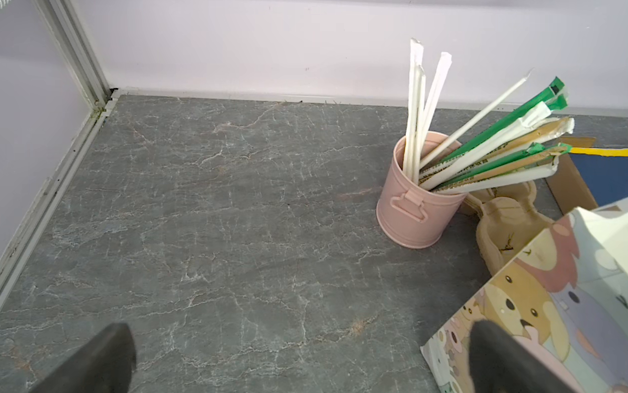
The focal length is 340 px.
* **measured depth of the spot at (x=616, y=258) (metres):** 0.18
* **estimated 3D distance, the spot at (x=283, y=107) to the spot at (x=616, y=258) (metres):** 0.50
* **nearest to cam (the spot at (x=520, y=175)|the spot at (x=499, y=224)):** spot at (x=520, y=175)
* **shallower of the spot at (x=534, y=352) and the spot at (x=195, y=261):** spot at (x=534, y=352)
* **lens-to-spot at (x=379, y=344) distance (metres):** 0.41
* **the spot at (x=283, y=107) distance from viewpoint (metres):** 0.60
